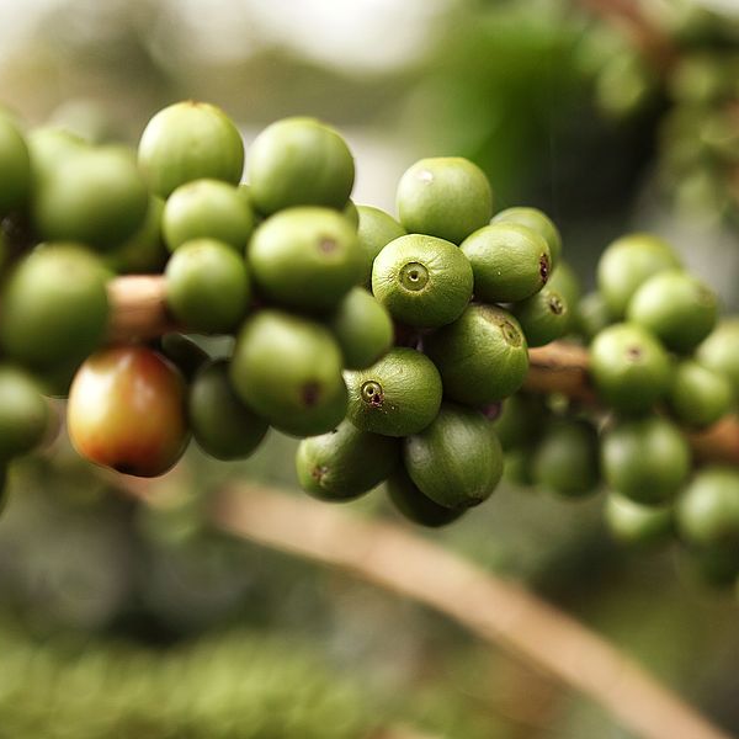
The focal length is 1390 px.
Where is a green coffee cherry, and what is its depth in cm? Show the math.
Location: (53, 308)
Opposite edges: (24, 365), (84, 249)
Size in the image = sqrt((84 - 24)**2 + (365 - 249)**2) = 131 px
Physical size ~ 1.3 cm
Depth = focal length * physical size / size in the image = 1390 * 1.3 / 131 = 13.8 cm
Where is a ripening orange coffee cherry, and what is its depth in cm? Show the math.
Location: (128, 411)
Opposite edges: (102, 350), (155, 476)
Size in the image = sqrt((155 - 102)**2 + (476 - 350)**2) = 137 px
Physical size ~ 1.5 cm
Depth = focal length * physical size / size in the image = 1390 * 1.5 / 137 = 15.2 cm
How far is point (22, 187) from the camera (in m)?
0.141
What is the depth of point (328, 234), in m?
0.143
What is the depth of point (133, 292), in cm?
14.7
